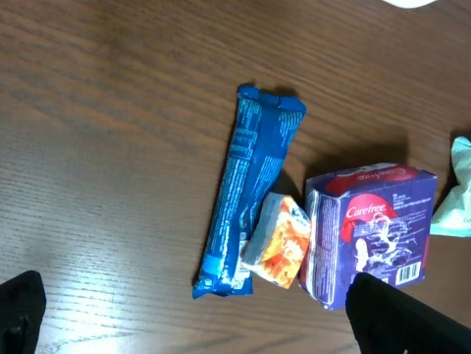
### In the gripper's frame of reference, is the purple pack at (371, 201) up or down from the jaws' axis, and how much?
down: 69 mm

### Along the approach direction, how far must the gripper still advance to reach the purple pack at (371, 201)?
172 mm

